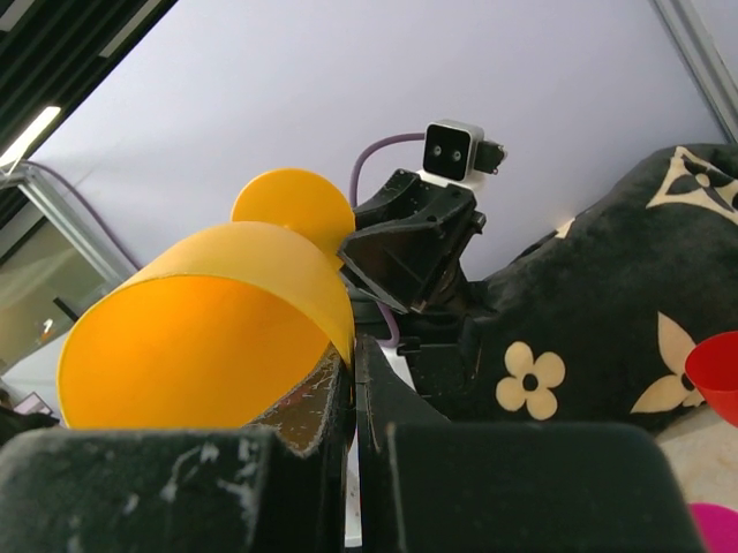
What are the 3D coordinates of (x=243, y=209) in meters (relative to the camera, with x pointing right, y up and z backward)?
(-0.072, 0.041, -0.259)

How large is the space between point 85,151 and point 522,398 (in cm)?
87.2

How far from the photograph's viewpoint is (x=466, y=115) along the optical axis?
0.725 meters

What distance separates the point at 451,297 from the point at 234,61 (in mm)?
597

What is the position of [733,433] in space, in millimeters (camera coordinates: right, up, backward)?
(455, -192, -557)

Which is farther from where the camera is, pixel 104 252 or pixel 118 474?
pixel 104 252

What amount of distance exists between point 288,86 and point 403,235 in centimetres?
55.9

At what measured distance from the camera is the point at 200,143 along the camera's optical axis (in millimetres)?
800

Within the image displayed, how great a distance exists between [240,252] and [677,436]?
27.19 inches

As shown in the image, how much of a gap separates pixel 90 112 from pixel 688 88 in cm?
99.2

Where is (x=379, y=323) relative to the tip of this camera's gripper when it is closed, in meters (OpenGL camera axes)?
(0.014, -0.021, -0.285)

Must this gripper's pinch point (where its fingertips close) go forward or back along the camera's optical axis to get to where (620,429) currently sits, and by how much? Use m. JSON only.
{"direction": "back", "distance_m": 0.114}

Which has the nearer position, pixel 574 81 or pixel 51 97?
pixel 574 81

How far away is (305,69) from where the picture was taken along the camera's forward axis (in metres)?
0.732

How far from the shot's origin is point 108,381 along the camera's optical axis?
13.6 cm

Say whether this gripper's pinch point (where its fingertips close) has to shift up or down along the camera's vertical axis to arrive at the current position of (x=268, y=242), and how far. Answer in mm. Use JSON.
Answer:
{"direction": "up", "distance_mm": 32}

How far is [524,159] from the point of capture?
0.738m

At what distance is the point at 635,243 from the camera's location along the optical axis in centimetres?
58.8

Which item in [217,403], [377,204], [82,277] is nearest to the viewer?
[217,403]

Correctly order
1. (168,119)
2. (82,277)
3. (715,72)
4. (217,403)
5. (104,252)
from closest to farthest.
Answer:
(217,403) → (715,72) → (168,119) → (104,252) → (82,277)

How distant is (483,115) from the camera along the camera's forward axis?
72.1 cm

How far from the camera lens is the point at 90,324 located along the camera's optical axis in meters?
0.125

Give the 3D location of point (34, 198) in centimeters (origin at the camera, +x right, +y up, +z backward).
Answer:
(-63.5, 15.5, -84.7)

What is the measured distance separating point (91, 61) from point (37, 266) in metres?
1.848

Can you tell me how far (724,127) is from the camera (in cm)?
67.4

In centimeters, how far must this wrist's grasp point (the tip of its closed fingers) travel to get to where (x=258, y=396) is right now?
5.2

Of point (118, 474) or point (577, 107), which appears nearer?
point (118, 474)
